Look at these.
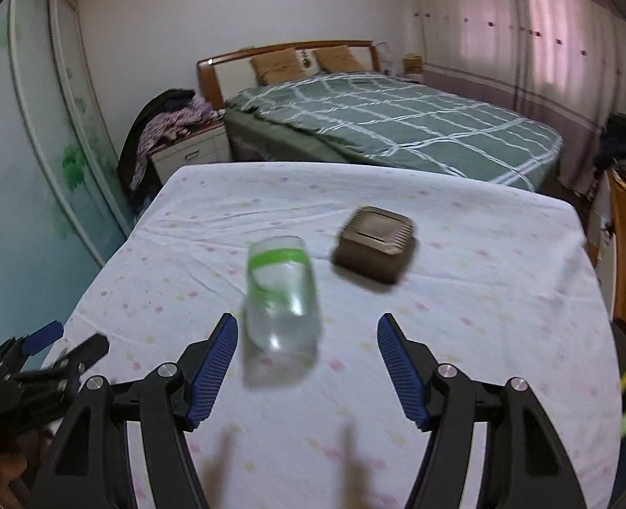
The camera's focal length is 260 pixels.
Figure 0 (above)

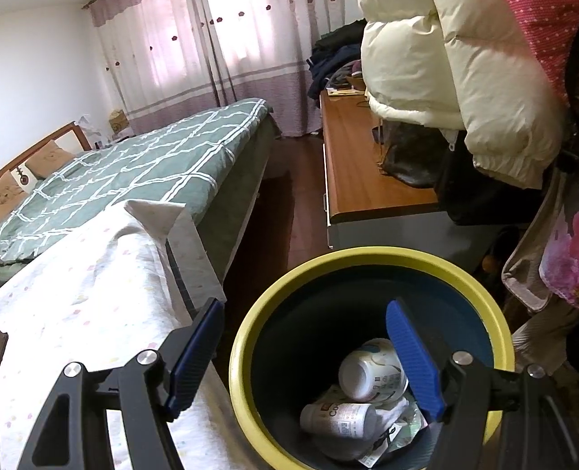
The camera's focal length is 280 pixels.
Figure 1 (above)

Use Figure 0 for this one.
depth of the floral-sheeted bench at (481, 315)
Roughly 180 millimeters.
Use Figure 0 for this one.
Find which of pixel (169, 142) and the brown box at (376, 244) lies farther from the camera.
Pixel (169, 142) sits farther back.
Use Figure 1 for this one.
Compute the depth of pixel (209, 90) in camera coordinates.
I'd estimate 2555 millimeters.
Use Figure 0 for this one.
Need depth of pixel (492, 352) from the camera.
The depth is 156 millimeters.
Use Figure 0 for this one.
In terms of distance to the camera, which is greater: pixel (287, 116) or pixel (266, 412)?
Pixel (287, 116).
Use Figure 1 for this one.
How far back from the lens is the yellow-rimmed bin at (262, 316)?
245 millimeters from the camera.
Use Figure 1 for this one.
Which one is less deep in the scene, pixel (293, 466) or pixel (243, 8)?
Closer: pixel (293, 466)
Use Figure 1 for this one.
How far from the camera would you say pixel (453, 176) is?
317 millimeters, roughly.
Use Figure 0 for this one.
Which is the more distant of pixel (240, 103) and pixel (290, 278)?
The farther one is pixel (240, 103).
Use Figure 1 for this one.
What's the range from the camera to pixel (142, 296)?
I'd estimate 223 millimeters.
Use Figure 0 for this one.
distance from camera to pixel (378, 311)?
Roughly 198 millimeters from the viewpoint.
